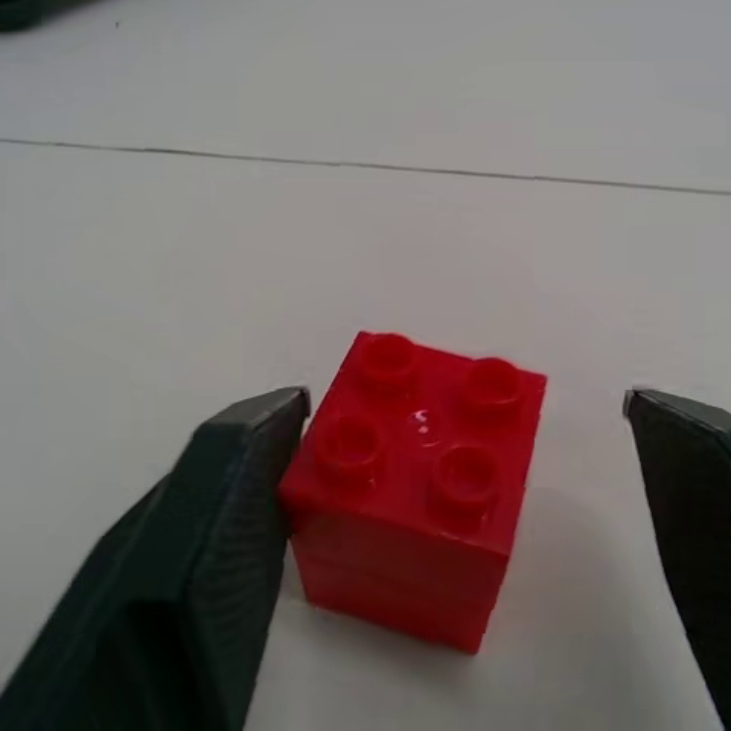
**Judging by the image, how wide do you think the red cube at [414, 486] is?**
0.030 meters

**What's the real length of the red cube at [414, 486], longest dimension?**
0.045 meters

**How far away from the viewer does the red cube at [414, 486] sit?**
0.082 meters

